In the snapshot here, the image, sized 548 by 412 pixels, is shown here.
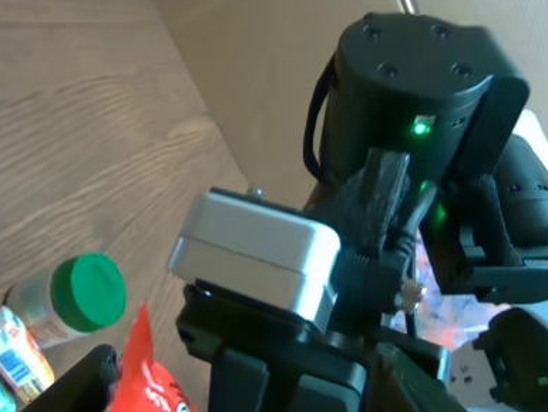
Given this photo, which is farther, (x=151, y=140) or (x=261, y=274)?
(x=151, y=140)

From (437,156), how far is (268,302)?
108 mm

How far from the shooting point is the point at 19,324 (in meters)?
0.35

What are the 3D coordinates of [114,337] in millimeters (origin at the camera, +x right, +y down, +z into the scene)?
(-176, 145, 499)

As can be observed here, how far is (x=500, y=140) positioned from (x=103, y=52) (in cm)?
64.1

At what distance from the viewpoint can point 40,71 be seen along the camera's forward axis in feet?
1.78

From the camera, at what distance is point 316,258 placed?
0.378 ft

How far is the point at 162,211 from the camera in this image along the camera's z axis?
67.8 cm

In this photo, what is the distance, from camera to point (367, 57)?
174 millimetres

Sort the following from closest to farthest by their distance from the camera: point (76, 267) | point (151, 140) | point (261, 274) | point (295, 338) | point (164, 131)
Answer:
point (261, 274), point (295, 338), point (76, 267), point (151, 140), point (164, 131)

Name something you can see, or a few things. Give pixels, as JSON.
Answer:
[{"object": "red packet", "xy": [154, 409]}]

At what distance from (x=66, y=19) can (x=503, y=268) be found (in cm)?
64.3

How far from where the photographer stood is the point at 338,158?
0.19 metres

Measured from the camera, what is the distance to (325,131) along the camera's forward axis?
198 mm

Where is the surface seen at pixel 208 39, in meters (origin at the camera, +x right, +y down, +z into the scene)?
(-0.132, -0.333, 0.916)

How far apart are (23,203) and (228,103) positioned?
1.884ft

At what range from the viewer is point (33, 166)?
0.47 meters

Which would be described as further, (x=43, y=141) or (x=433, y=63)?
(x=43, y=141)
